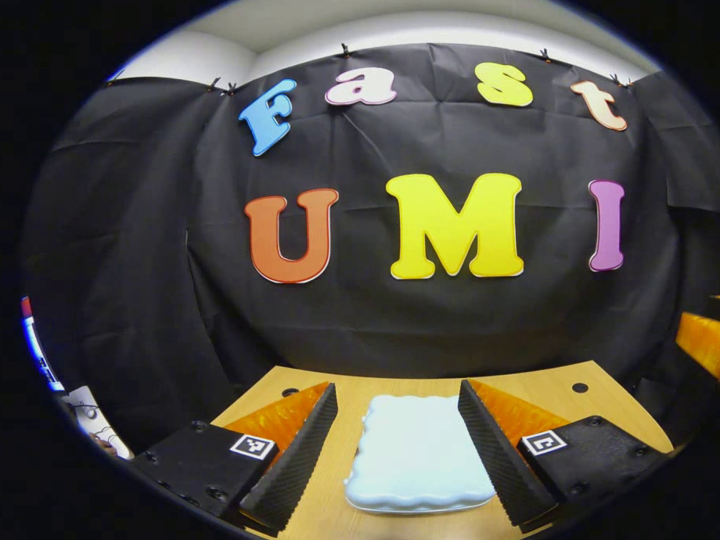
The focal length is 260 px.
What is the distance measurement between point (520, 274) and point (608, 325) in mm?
405

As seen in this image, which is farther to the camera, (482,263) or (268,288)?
(268,288)

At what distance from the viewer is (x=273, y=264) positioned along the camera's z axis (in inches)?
28.13

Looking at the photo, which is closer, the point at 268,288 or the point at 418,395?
the point at 418,395

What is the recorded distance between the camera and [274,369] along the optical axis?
763 millimetres

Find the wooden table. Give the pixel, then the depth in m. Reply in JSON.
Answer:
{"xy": [574, 415], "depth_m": 0.314}

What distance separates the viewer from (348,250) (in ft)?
2.120

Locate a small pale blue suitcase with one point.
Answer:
[414, 454]

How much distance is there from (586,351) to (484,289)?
1.463 ft

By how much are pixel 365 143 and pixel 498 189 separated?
379 millimetres

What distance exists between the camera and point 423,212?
0.571m

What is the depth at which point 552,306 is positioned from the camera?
50.0 centimetres

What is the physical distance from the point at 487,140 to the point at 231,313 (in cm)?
98.6

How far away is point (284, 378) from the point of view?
0.704 meters

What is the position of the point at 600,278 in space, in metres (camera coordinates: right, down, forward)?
(0.646, 0.019, 0.445)

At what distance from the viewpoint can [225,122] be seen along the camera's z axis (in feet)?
2.380

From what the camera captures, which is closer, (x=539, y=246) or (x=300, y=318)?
(x=539, y=246)

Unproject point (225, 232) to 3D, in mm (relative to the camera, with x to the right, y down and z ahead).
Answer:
(-452, -140, 738)

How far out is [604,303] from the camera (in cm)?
45.1
